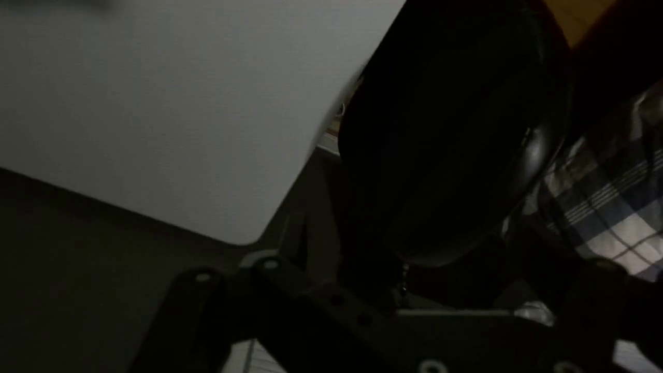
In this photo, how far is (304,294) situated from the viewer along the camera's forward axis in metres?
0.095

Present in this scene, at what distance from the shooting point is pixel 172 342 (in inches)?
3.31

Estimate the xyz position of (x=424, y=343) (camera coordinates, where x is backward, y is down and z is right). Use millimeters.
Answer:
(-76, 31, 18)

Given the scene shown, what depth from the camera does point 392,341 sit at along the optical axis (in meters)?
0.076

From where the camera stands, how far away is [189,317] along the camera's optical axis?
0.091m

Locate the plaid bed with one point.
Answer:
[616,207]

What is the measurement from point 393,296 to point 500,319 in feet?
3.812

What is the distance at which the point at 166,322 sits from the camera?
0.091 metres

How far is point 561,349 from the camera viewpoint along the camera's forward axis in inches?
2.91

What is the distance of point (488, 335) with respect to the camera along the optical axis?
0.089 m

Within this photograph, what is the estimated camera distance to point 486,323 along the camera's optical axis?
0.311 ft

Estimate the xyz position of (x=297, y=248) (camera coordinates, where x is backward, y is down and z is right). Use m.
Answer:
(-0.129, 0.021, -0.012)
